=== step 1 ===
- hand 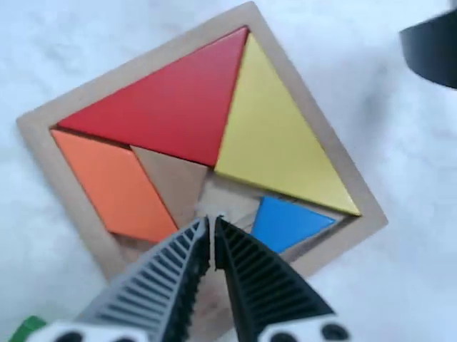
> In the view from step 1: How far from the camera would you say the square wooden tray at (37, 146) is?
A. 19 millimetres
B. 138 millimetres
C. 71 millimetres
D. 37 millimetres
B
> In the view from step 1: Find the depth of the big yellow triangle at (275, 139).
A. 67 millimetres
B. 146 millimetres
B
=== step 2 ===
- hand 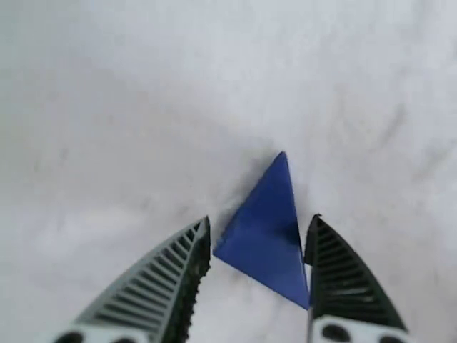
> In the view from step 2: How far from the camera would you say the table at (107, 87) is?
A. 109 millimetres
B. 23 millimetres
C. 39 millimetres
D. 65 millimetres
A
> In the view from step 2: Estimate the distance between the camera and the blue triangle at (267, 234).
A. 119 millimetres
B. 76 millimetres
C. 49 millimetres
A
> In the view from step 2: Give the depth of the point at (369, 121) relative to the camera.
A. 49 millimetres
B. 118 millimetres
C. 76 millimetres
B
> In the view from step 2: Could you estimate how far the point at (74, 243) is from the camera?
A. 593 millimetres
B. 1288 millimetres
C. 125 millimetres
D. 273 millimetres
C
